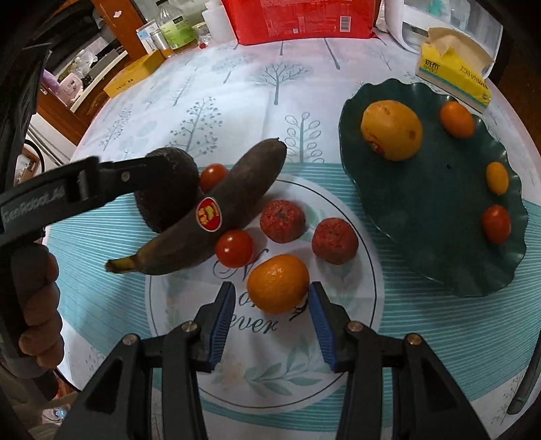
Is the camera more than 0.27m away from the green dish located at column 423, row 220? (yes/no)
no
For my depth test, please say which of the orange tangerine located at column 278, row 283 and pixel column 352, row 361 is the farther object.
the orange tangerine located at column 278, row 283
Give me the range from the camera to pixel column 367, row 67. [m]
0.209m
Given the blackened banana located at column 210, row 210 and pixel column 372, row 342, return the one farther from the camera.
the blackened banana located at column 210, row 210
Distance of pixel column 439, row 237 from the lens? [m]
0.125m
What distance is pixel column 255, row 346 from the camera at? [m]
0.135m
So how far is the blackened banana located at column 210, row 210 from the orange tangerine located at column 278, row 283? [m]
0.068m
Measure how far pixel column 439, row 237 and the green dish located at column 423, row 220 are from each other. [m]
0.021m
